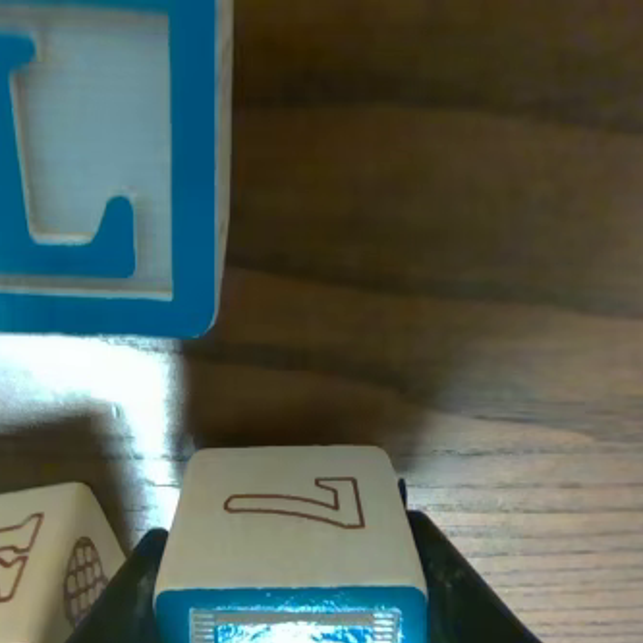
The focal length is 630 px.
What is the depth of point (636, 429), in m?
0.102
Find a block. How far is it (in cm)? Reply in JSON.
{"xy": [290, 587], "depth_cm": 7.1}
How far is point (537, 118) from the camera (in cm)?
7.7
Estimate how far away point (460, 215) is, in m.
0.083
